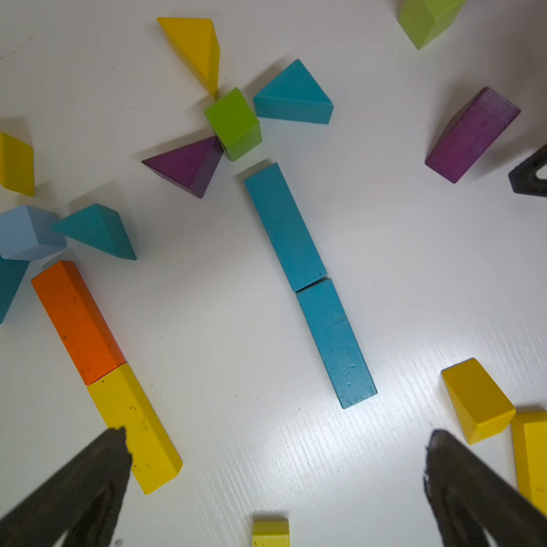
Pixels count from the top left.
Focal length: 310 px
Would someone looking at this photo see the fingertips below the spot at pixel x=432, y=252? Yep.
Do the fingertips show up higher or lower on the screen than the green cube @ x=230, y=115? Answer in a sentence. In the image, the fingertips appear lower than the green cube @ x=230, y=115.
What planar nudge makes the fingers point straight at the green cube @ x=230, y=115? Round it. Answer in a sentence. It needs 3 cm left and 8 cm up.
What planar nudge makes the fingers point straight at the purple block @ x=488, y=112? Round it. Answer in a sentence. It needs 15 cm right and 9 cm up.
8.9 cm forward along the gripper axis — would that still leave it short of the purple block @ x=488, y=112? Yep.
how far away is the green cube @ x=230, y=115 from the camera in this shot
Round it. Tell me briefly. 22 cm.
